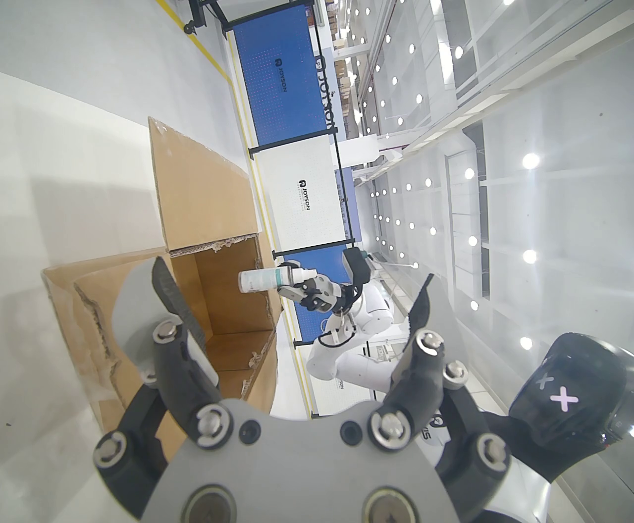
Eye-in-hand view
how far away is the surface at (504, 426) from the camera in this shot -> Approx. 43.2 cm.
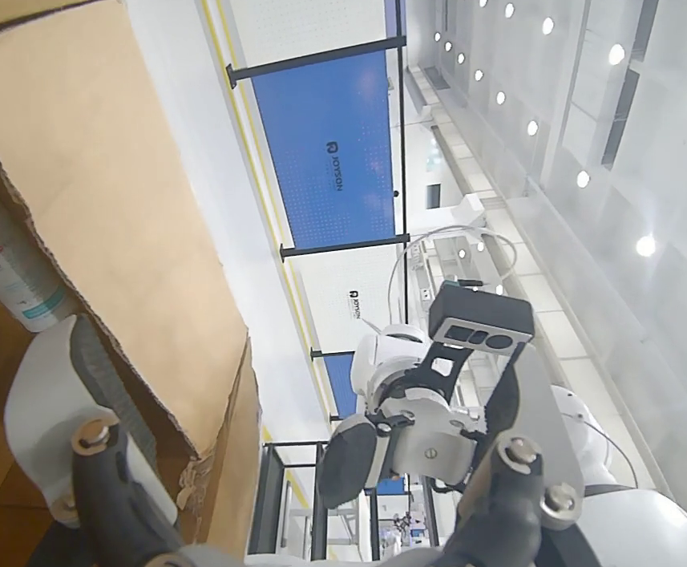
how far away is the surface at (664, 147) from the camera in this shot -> Approx. 419.5 cm.
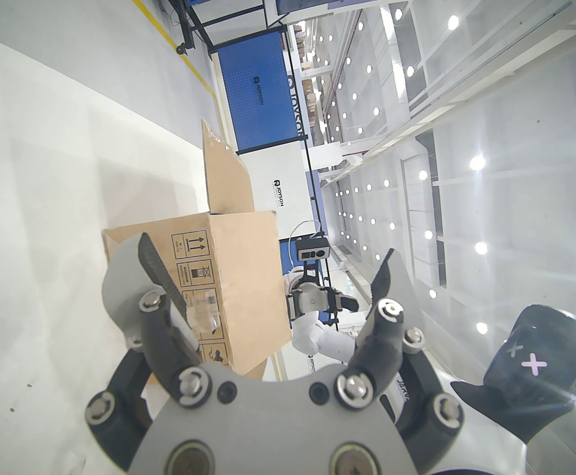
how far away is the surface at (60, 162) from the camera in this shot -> Approx. 24.1 cm.
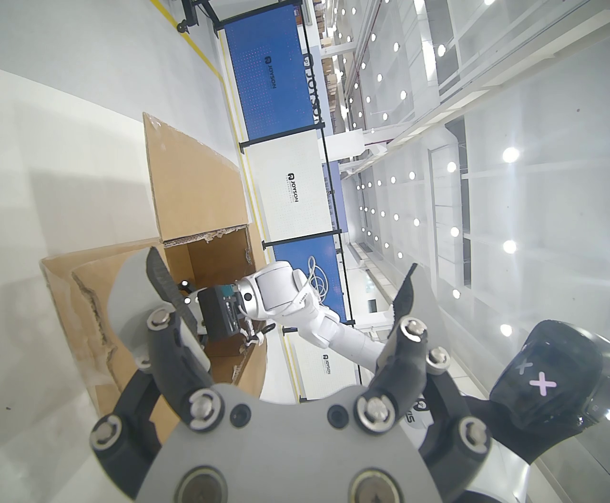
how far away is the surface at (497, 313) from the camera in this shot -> Approx. 420.3 cm.
